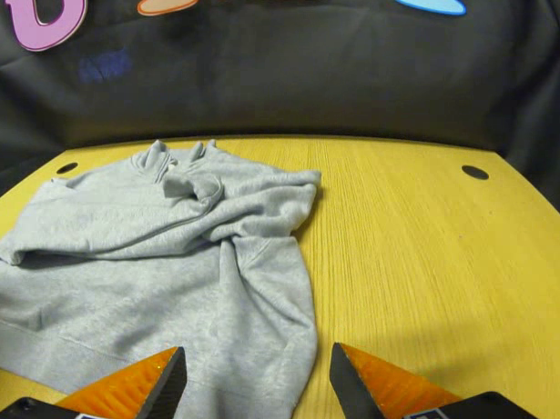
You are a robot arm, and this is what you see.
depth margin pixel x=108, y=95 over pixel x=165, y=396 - 45 cm.
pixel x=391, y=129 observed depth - 57 cm.
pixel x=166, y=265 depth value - 28 cm.
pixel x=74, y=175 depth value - 51 cm.
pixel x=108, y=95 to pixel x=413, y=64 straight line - 65 cm.
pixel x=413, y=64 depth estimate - 48 cm.
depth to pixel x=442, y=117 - 54 cm.
